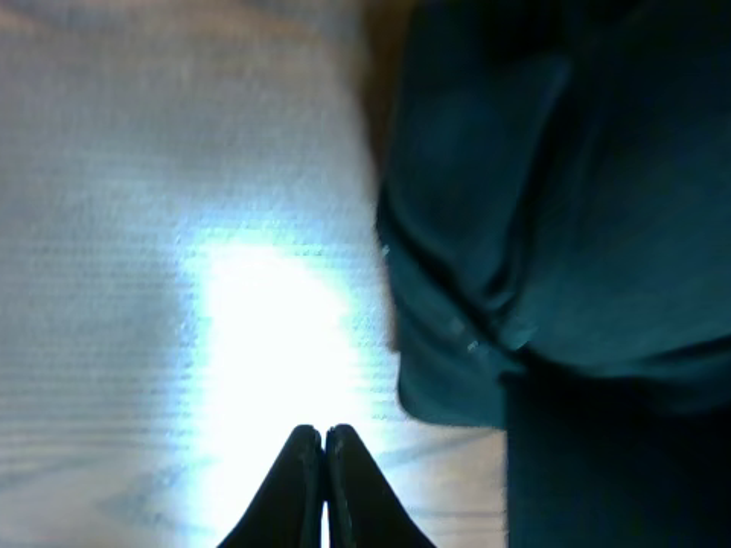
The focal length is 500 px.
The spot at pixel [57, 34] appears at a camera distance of 15 centimetres.
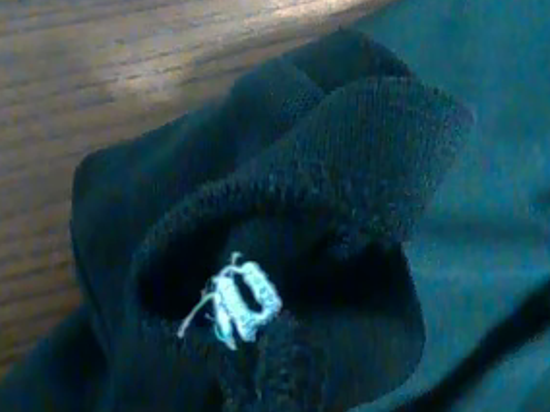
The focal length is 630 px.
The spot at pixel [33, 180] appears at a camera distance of 18 centimetres.
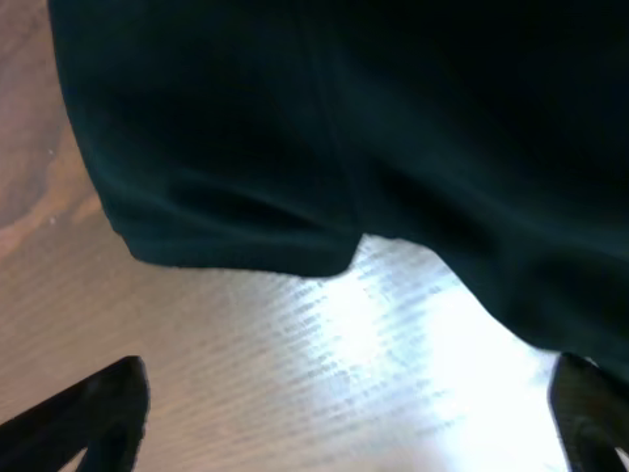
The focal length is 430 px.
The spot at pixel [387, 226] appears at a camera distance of 14 centimetres.
